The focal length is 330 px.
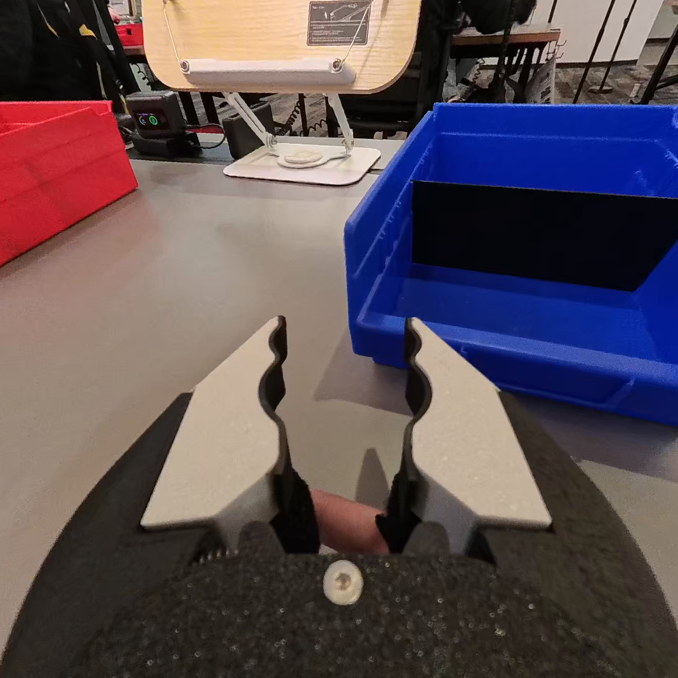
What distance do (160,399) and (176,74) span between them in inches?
17.46

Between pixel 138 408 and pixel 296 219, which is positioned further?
pixel 296 219

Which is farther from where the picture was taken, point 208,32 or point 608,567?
point 208,32

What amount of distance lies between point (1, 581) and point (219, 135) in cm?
76.9

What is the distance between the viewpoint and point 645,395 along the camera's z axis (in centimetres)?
15.3

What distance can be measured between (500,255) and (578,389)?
6.08 inches

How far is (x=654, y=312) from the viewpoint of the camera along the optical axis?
0.24 metres

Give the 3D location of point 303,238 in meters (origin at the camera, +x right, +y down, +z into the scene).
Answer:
(-0.038, -0.111, 0.376)

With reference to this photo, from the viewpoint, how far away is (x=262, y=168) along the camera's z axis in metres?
0.54

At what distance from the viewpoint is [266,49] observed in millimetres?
409

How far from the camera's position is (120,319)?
0.959 feet

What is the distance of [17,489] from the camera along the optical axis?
187mm

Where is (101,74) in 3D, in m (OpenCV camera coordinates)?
(-0.805, -0.895, 1.200)

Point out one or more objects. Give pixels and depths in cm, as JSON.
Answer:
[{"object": "blue bin", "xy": [510, 356], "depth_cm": 16.5}, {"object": "table", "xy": [167, 299], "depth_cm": 30.9}, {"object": "red bin", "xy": [29, 189], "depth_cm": 38.0}, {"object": "white stand", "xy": [278, 24], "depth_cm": 40.0}, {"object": "black divider", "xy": [545, 235], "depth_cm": 25.9}]

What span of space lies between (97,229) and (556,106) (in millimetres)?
518

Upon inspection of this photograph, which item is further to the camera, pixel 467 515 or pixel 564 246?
pixel 564 246

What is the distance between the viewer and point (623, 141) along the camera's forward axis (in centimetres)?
30.8

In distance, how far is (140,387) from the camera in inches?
9.25
